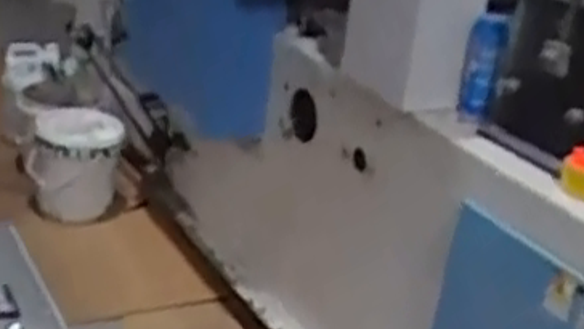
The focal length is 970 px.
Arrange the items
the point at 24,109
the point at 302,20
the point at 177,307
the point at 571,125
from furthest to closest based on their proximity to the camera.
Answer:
the point at 24,109 → the point at 177,307 → the point at 302,20 → the point at 571,125

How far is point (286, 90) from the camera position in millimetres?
2222

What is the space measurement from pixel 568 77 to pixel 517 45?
0.417 feet

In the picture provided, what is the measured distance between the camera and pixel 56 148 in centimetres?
258.3

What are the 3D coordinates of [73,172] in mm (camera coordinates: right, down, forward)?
(-600, 22, 2653)

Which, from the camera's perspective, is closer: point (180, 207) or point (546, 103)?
point (546, 103)

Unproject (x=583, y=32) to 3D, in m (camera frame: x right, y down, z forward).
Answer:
(0.477, -0.216, 1.599)

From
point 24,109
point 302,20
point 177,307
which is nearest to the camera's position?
point 302,20

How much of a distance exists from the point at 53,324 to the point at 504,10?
1.026 m

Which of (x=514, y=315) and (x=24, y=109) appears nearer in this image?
(x=514, y=315)

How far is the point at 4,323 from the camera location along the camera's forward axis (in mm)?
1134

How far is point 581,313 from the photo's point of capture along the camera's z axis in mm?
1449

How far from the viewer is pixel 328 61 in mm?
2190

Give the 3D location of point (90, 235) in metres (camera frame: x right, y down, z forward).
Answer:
(-0.534, 0.187, 2.569)

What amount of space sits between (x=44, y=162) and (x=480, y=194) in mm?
1337

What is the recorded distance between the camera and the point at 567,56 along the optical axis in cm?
160.4

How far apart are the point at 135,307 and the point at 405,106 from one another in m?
0.946

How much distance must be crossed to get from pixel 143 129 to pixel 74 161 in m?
0.262

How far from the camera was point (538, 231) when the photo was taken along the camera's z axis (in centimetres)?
152.3

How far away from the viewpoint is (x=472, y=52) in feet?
5.913

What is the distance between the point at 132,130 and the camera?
2.794m

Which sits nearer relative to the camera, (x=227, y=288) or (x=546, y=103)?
(x=546, y=103)

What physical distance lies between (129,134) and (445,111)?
120.4cm
